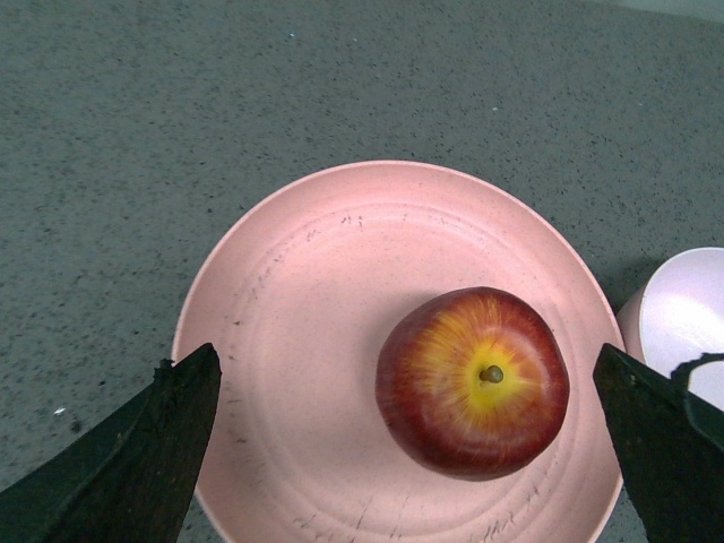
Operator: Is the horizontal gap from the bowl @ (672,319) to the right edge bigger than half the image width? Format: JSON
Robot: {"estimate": "no"}
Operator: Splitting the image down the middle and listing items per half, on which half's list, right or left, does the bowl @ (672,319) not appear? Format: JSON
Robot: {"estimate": "left"}
